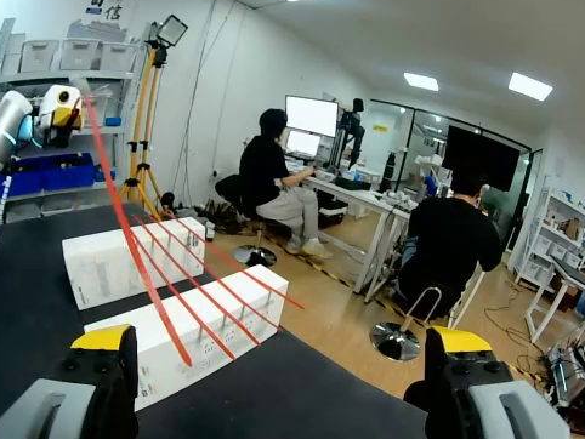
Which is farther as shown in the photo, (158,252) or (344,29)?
(344,29)

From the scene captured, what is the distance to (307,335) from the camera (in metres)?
1.41

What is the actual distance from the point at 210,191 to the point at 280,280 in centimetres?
289.5

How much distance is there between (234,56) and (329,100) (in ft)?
7.25

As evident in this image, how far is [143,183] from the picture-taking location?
1.97 m

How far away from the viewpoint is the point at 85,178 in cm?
136.4

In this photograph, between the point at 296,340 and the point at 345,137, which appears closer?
the point at 296,340

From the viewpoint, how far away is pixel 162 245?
1.241ft

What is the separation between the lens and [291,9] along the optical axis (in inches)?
91.59

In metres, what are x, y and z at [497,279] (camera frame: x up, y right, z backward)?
(-0.856, 2.963, -2.745)

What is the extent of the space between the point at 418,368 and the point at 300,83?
387.0cm

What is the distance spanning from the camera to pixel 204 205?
300.0 cm

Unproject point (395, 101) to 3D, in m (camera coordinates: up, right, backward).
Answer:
(2.688, 2.360, -5.070)

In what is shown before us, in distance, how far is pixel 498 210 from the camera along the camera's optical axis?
12.748 feet

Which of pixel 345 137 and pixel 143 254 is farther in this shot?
pixel 345 137

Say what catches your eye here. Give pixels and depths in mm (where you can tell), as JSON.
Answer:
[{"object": "red tape", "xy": [209, 296], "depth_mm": 297}, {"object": "blocks", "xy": [236, 331]}]

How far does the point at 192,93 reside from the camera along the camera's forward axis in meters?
2.36

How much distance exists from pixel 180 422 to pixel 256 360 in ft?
0.51
